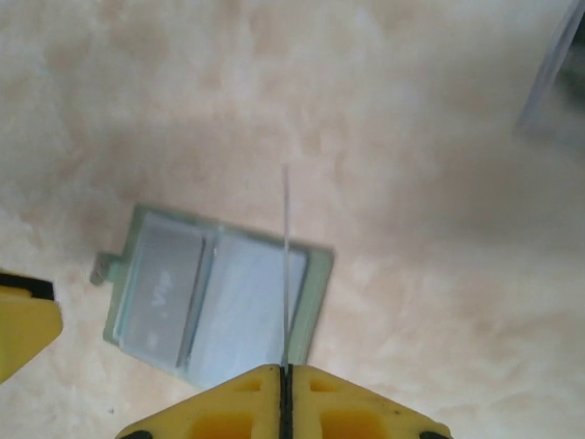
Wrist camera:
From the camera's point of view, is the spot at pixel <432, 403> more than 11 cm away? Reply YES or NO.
YES
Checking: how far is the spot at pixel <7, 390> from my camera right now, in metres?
0.34 m
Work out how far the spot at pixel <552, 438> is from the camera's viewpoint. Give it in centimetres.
17 cm
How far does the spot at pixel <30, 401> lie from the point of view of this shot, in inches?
13 in
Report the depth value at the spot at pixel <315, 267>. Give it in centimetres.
23 cm
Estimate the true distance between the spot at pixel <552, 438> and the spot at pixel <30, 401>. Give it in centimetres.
37 cm
